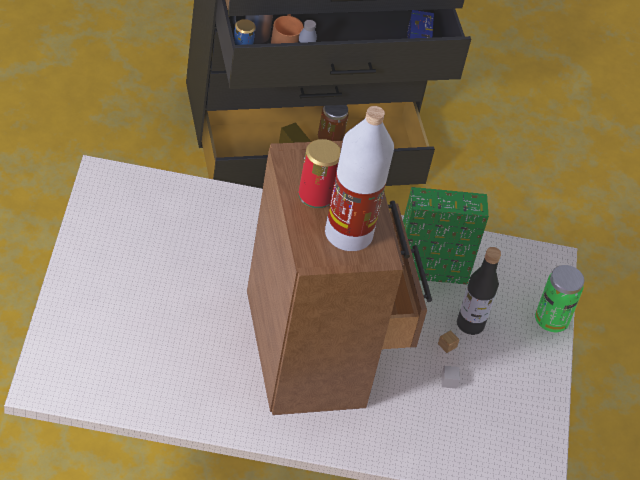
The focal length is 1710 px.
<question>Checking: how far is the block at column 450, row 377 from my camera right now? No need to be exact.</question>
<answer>about 3.4 m</answer>
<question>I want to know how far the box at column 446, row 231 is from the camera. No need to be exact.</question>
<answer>about 3.5 m</answer>
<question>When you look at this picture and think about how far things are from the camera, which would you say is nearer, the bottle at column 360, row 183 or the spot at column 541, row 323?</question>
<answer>the bottle at column 360, row 183</answer>
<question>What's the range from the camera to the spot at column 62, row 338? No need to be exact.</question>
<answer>about 3.4 m</answer>
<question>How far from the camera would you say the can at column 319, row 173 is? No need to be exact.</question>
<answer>about 3.1 m</answer>
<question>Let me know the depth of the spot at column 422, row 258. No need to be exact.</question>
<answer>about 3.6 m</answer>
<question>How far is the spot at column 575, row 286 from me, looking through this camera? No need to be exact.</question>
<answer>about 3.5 m</answer>
